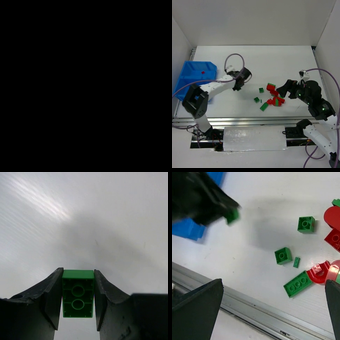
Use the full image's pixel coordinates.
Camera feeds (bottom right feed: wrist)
Q: The metal rail located at [267, 314] and the spot at pixel [241, 200]: which one is nearer to the camera?
(a) the spot at pixel [241, 200] (b) the metal rail located at [267, 314]
A: b
Q: What is the distance between the metal rail located at [267, 314] and the spot at pixel [339, 332], measured point to point?
(a) 0.343 metres (b) 0.528 metres
A: a
Q: I need to know which of the spot at pixel [229, 279] and the spot at pixel [199, 312] is farther from the camera.
(a) the spot at pixel [229, 279] (b) the spot at pixel [199, 312]
A: a
Q: Give me the range from the camera to the spot at pixel [339, 332].
(a) 0.106 metres (b) 0.150 metres (c) 0.214 metres
A: a
